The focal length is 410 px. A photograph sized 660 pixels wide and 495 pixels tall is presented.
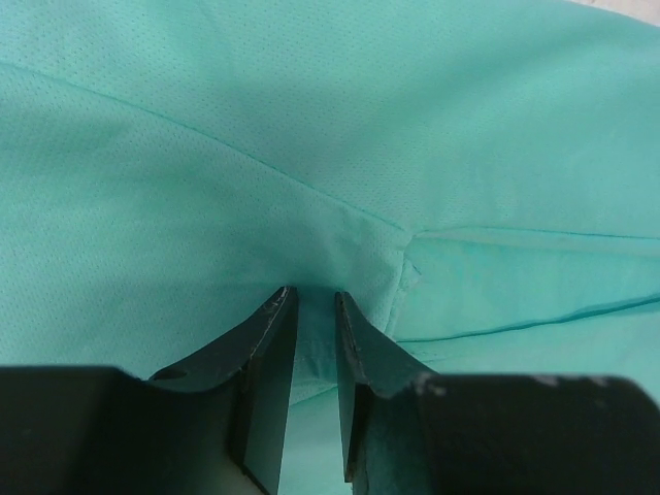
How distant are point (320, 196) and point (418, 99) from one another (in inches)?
1.86

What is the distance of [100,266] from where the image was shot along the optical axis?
13.1 centimetres

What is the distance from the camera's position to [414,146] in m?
0.144

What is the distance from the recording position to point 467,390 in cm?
3.2

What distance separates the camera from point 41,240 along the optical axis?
0.125 meters

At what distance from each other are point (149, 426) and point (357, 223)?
11.4 centimetres

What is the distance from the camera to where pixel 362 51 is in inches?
5.02

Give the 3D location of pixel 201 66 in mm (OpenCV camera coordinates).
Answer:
(-37, -55, 120)

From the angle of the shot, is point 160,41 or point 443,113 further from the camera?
point 443,113

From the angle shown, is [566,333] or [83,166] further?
[566,333]

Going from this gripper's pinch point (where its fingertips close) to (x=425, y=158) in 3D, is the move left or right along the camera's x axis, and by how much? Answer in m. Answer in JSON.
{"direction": "right", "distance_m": 0.040}

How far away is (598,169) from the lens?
0.169 meters

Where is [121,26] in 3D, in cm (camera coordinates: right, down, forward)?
(-5.7, -6.2, 11.1)

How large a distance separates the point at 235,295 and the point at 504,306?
0.386 ft

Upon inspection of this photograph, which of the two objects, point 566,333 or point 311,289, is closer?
point 311,289

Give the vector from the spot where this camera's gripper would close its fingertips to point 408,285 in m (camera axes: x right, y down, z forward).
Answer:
(0.037, -0.004, 0.013)

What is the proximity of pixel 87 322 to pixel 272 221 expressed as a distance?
0.231 ft

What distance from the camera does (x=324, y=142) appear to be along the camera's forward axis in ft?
0.445

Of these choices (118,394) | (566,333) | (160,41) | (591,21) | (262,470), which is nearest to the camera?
(118,394)

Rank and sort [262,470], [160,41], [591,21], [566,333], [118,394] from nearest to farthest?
[118,394] < [262,470] < [160,41] < [591,21] < [566,333]

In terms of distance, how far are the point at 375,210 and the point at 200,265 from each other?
6.5 cm

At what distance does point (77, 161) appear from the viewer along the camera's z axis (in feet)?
0.395

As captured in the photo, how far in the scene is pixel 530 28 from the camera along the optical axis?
13.9 centimetres

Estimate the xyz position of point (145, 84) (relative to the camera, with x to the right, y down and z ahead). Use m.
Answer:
(-0.053, -0.049, 0.117)

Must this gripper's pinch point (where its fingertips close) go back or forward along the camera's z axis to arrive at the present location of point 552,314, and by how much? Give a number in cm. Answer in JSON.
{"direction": "forward", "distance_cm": 4.0}

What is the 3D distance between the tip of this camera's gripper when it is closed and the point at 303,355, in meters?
0.026

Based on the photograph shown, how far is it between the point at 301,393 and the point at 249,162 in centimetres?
9.4
